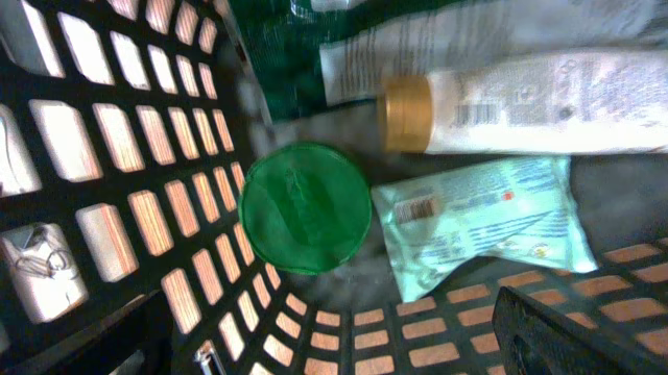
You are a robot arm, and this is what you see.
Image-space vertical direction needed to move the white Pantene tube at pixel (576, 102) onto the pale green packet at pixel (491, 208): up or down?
Down.

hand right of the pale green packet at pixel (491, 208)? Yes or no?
No.

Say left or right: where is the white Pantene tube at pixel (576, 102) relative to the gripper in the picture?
Right.

